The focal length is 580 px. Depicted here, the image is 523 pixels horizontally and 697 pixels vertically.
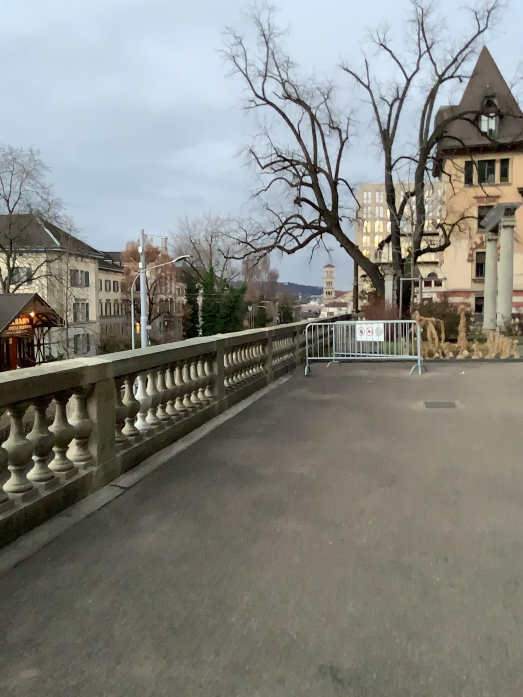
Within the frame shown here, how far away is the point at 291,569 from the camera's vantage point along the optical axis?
3281 millimetres

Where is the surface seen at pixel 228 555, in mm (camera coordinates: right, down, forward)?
(-191, 1301, 3494)

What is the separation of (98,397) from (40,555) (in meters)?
1.55

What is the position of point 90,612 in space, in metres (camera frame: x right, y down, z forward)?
(-0.85, 1.36, 2.88)

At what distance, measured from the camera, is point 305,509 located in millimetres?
4219

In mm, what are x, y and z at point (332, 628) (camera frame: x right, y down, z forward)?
(333, 1335, 2670)

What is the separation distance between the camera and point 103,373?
4816 mm

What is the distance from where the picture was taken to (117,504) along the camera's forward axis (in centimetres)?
443

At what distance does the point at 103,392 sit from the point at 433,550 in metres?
2.87

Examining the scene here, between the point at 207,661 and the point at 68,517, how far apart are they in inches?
79.3

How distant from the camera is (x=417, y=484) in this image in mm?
4621

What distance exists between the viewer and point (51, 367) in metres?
4.06

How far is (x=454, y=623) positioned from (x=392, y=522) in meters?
1.23

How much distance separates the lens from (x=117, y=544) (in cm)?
369

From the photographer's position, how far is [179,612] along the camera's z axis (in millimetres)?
2859

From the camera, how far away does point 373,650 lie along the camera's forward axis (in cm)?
249
